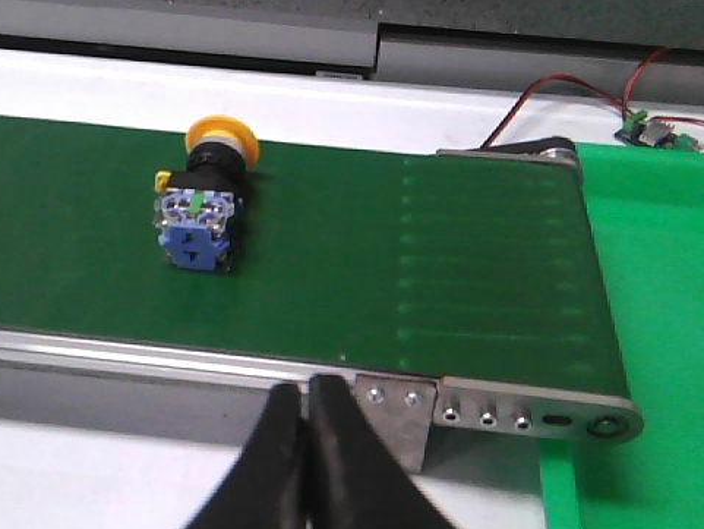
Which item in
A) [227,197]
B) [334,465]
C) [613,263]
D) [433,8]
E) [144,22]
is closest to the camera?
[334,465]

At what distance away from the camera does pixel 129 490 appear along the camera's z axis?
1.041 ft

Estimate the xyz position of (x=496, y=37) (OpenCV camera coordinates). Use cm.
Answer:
(10.2, -16.0, 50.8)

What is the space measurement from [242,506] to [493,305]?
0.247 metres

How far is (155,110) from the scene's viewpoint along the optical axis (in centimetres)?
49.7

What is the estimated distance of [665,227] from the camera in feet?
1.435

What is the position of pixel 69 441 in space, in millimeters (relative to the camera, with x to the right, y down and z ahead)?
(-131, 82, 330)

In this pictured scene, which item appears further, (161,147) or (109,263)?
(161,147)

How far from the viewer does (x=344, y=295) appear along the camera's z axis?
0.313m

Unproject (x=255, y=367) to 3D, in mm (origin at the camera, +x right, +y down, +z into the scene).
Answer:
(-39, 42, 292)

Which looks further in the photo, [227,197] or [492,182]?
[492,182]

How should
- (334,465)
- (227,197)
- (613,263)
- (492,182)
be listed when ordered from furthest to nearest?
(613,263) > (492,182) > (227,197) > (334,465)

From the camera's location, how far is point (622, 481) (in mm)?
329

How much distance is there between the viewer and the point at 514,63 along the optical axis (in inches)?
20.15

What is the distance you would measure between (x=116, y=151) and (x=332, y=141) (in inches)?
6.41

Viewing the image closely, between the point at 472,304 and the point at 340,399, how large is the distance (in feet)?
0.705

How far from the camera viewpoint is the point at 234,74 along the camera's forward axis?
528 millimetres

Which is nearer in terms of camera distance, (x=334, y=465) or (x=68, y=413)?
(x=334, y=465)

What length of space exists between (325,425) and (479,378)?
7.93 inches

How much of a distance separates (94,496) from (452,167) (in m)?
0.231

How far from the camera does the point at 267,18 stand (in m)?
0.505

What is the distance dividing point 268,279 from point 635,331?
7.81 inches

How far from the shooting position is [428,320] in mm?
306
